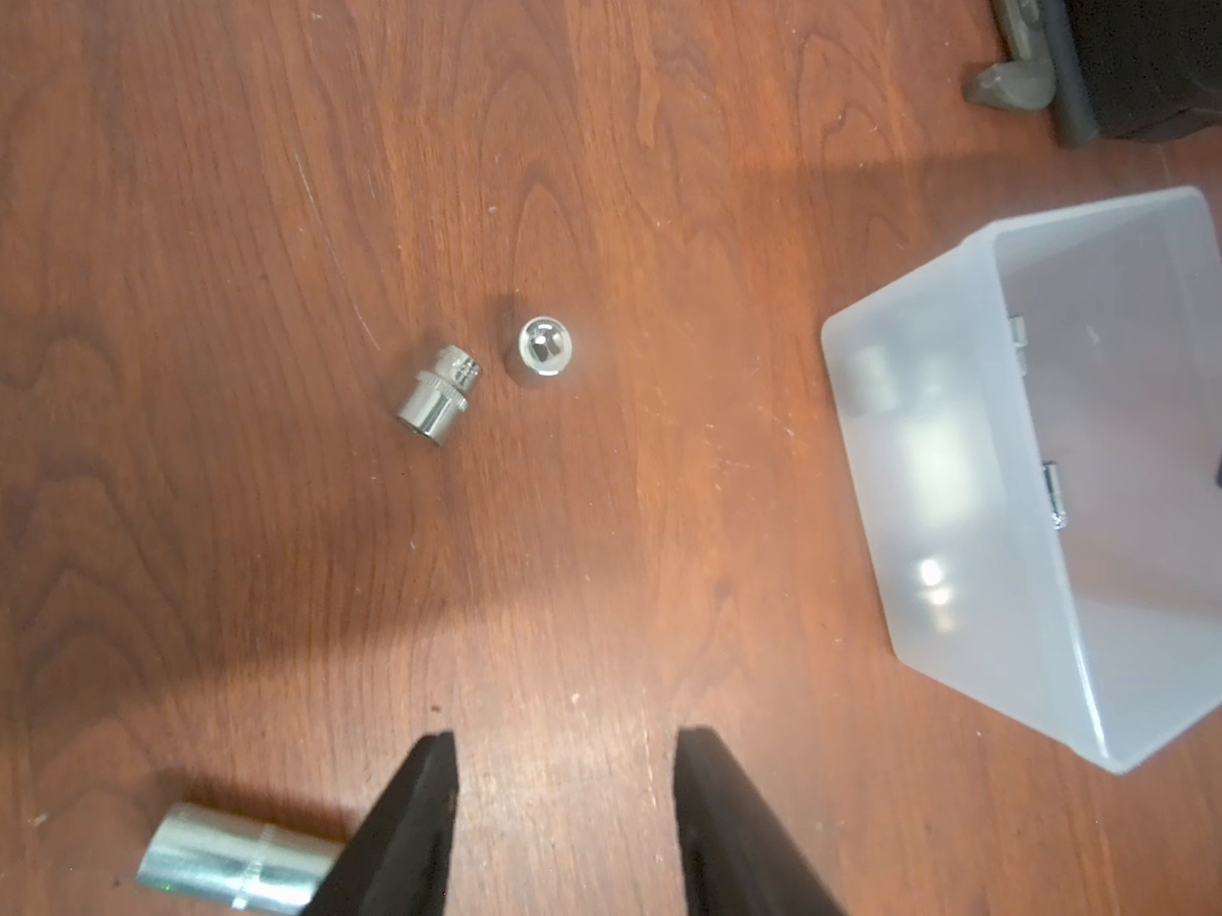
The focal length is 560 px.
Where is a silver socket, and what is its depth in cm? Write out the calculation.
Location: (430, 413)
Edges: (419, 434), (464, 351)
Apparent span = √((464 − 419)² + (434 − 351)²) = 94 px
Real span ≈ 2.6 cm
Depth = focal length × real span / apparent span = 560 × 2.6 / 94 = 15.5 cm
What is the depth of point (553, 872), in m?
0.17
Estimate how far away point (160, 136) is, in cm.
15.6
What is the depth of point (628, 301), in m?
0.20
